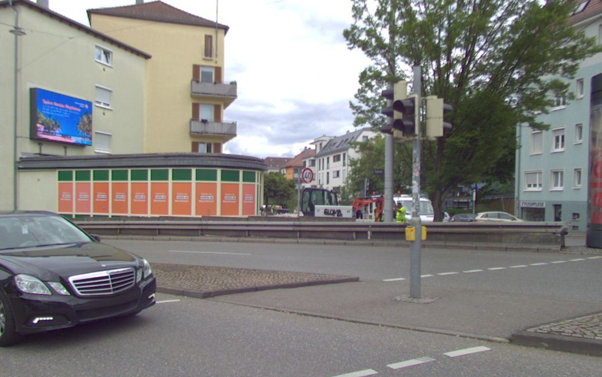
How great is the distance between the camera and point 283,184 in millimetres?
42141

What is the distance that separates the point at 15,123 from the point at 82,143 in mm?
4063

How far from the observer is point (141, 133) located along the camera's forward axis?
114 feet

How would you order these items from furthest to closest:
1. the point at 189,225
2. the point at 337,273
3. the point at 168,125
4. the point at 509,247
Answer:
the point at 168,125
the point at 189,225
the point at 509,247
the point at 337,273

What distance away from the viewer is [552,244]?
13786mm

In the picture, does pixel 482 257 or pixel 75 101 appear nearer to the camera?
pixel 482 257

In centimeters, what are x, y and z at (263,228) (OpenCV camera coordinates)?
(-142, 145, 1756)

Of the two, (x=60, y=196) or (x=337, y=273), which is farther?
(x=60, y=196)

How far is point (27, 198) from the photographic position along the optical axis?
81.4ft

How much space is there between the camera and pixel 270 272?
9053 mm

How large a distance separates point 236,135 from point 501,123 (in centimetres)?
2421

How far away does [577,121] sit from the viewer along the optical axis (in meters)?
36.7

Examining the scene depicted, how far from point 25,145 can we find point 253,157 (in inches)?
507

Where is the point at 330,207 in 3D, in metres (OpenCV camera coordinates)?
(1.02, 0.64, 16.93)

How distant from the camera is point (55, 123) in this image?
87.0ft

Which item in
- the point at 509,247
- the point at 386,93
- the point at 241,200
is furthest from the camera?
the point at 241,200

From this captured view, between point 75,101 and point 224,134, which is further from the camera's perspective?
point 224,134

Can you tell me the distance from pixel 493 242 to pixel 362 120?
22.3 feet

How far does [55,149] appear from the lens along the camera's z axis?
27104 mm

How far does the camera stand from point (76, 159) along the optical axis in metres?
23.7

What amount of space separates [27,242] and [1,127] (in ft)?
77.3

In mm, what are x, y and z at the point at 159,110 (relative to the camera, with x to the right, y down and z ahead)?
(-10677, -5679, 35312)

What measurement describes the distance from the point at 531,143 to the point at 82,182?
35131mm
